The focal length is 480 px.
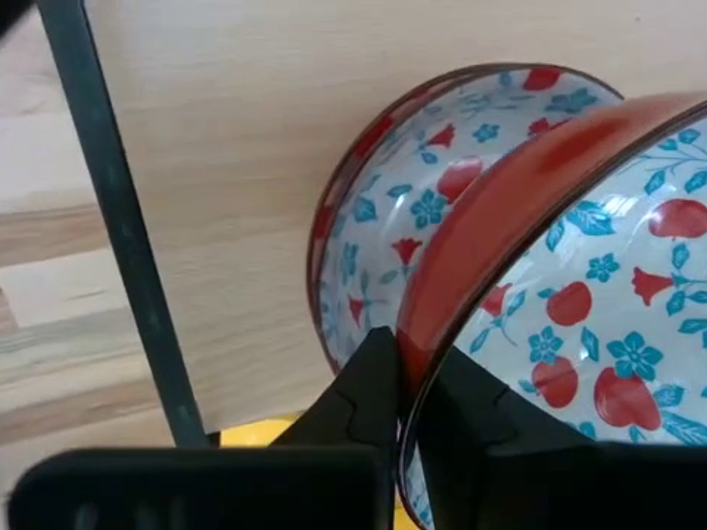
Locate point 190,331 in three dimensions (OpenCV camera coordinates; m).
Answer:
(-0.065, 0.027, 0.192)

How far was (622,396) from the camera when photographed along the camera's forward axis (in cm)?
14.0

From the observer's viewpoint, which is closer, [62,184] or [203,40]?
[203,40]

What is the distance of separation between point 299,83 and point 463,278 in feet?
0.381

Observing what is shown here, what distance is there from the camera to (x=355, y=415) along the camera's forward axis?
65 mm

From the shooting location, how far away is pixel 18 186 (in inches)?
11.35

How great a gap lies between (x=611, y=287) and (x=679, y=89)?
0.430 feet

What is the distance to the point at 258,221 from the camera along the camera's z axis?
18.2 cm

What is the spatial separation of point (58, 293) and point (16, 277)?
2.5 cm

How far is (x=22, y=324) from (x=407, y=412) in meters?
0.325

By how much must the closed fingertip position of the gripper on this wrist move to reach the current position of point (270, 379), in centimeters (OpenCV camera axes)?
(-4.8, 3.0, 9.9)

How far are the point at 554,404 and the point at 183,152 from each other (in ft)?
0.479

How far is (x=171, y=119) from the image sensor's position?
0.531 feet

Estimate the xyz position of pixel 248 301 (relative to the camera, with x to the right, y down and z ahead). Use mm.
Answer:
(-42, 15, 193)

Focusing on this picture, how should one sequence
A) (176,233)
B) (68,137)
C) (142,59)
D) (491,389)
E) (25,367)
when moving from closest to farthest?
(491,389)
(142,59)
(176,233)
(68,137)
(25,367)

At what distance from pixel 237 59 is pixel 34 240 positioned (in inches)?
8.69

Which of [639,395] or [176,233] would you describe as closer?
[639,395]

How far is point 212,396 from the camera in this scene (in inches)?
8.05

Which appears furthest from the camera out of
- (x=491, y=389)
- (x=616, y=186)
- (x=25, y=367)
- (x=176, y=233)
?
(x=25, y=367)

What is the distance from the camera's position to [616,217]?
4.99 inches

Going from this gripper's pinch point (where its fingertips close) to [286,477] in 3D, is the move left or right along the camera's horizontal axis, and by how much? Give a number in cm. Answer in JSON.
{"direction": "left", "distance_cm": 1.7}

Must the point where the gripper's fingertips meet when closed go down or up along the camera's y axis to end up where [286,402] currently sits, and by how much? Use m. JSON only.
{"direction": "down", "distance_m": 0.042}

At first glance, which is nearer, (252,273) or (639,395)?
(639,395)

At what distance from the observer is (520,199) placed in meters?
0.080

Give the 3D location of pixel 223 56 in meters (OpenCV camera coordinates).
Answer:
(-0.043, -0.069, 0.159)

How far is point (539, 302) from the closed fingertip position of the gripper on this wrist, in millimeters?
49

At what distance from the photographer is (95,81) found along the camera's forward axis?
12.8 cm
